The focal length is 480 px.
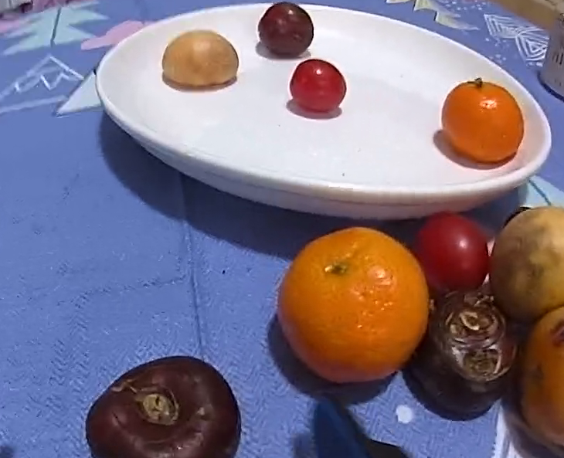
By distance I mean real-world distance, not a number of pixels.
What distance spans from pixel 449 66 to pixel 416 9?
0.214m

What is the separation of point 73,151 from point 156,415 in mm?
175

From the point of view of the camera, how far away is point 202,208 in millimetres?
207

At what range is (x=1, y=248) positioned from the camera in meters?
0.180

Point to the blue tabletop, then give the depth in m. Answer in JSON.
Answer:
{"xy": [17, 260], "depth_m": 0.175}

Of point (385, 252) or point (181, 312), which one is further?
point (181, 312)

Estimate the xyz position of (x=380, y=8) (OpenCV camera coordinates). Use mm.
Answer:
(121, -238, 478)

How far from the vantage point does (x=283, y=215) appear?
0.208 metres

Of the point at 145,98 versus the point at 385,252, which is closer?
the point at 385,252

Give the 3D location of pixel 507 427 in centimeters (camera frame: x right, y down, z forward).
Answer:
(8.2, 6.3, 14.1)

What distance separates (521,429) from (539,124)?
0.163 meters

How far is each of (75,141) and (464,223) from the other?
0.204 meters

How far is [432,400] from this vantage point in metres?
0.147

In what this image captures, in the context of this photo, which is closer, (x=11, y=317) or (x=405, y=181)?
(x=11, y=317)

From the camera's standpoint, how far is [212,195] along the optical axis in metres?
0.214

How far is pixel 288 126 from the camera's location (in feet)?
0.829

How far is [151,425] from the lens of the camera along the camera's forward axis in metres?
0.109

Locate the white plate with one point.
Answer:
(310,174)

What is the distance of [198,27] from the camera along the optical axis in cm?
31.9
